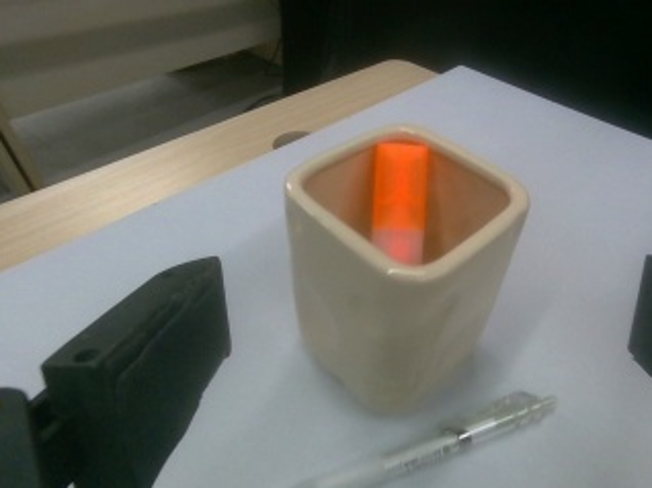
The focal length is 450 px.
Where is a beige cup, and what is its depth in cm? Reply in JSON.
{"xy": [392, 316], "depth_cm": 16.0}
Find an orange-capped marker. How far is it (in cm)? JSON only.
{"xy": [402, 156], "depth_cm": 20.4}
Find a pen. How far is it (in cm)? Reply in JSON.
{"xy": [519, 409], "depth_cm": 22.6}
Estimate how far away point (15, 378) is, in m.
0.22
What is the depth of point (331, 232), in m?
0.16
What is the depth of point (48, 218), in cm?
33.2
